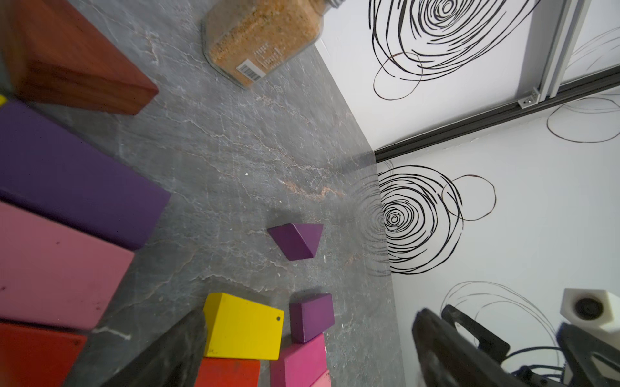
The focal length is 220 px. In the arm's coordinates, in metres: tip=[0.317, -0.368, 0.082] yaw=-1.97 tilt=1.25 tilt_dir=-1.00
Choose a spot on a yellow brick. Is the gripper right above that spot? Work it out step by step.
Yellow brick: pixel (243, 327)
Spot straight below the gripper: (217, 314)
Gap right in the image ≈ 0.021 m
Gap up in the image ≈ -0.007 m
Image right, in the arm's axes = (cos(yaw), sin(yaw)) = (cos(-1.97), sin(-1.97)) = (-0.389, -0.921)
Image up, in the arm's axes = (-sin(yaw), cos(yaw)) = (0.921, -0.389)
Move = gap right × image right + gap up × image up = 0.021 × (-0.389, -0.921) + (-0.007) × (0.921, -0.389) = (-0.015, -0.017) m
Goal = tip + move = (0.317, -0.368) + (-0.015, -0.017) = (0.302, -0.385) m
Distance to move = √((-0.015)² + (-0.017)²) = 0.023 m
Lined up (within 0.02 m)? 0.023 ≥ 0.02, so no
